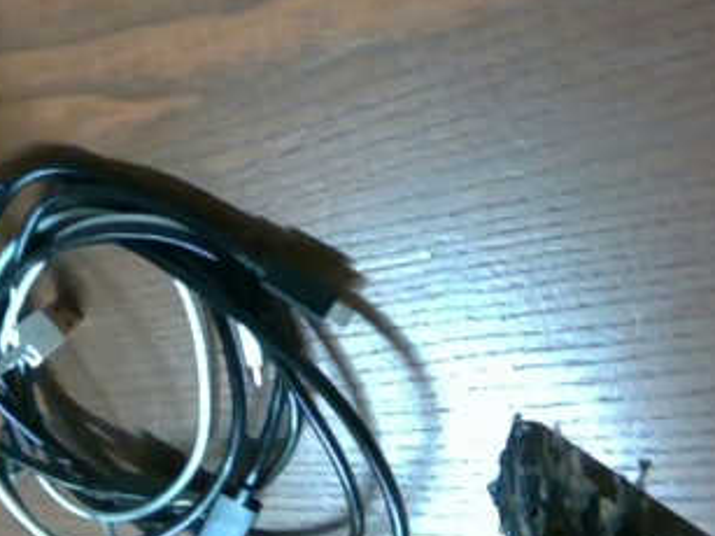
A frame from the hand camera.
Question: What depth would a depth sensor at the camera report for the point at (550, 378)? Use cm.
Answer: 21.6 cm

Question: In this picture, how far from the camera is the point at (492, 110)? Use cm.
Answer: 19.4 cm

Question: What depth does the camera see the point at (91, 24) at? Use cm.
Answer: 20.8 cm

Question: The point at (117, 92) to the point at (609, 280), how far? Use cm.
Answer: 14.4 cm

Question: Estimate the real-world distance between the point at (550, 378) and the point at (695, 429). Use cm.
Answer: 3.6 cm

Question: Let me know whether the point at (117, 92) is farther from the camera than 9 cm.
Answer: yes

